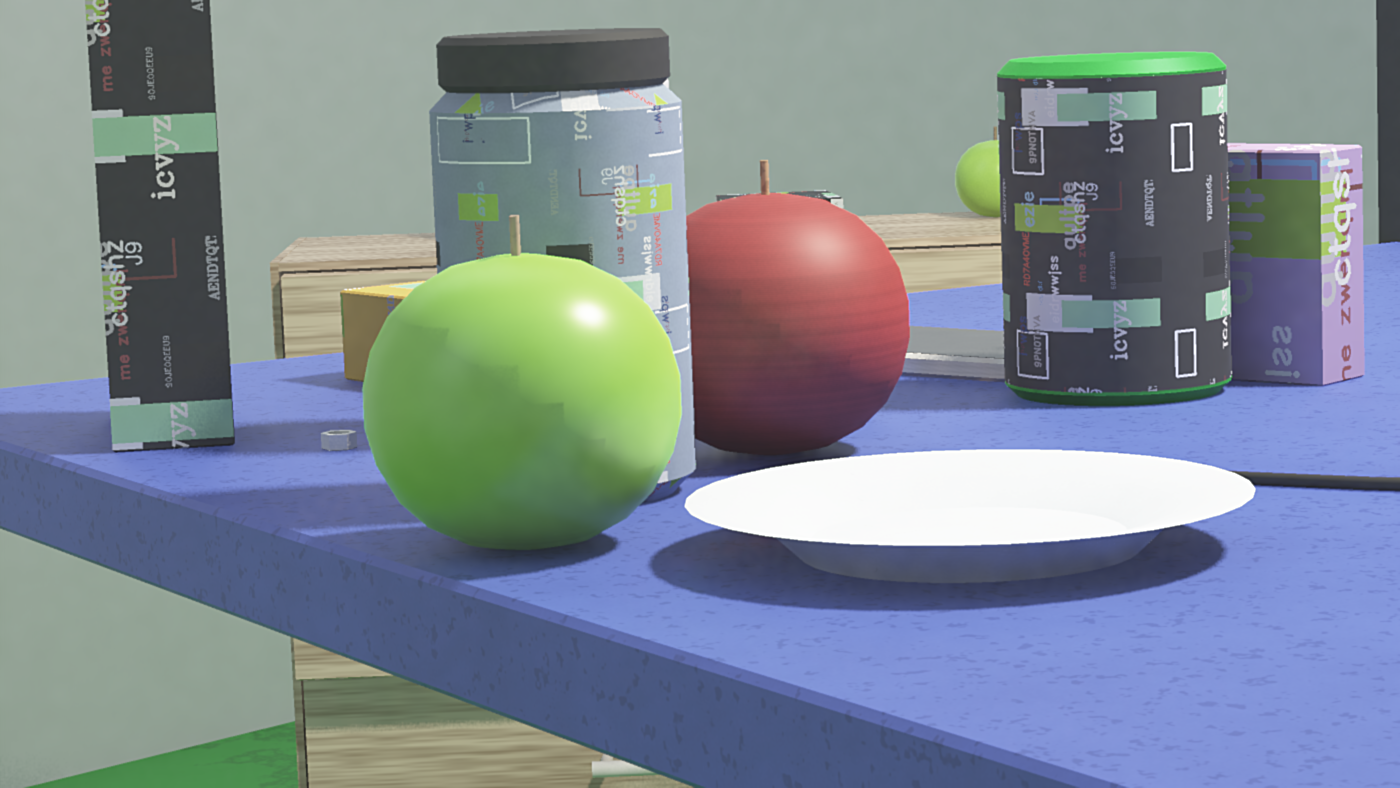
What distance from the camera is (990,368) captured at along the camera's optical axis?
3.721ft

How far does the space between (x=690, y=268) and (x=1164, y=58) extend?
190 mm

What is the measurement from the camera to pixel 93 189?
3738 mm

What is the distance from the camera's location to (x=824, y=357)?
95.4cm

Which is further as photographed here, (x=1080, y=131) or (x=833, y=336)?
(x=1080, y=131)

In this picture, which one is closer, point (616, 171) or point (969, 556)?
point (969, 556)

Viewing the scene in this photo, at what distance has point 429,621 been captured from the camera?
82.3 centimetres

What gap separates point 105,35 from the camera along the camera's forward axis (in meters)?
1.030

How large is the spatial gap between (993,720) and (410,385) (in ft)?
0.739

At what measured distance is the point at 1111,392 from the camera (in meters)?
1.062

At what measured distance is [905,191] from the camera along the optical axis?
186.88 inches

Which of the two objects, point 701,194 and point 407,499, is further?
point 701,194

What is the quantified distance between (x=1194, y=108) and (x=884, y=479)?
0.241m

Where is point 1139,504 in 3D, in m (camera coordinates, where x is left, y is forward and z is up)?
(-0.110, 0.837, -0.028)

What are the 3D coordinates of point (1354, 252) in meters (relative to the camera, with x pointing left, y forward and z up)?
(-0.216, 1.103, 0.047)

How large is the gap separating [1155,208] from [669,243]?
0.211 m

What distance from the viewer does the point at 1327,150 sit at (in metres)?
1.086
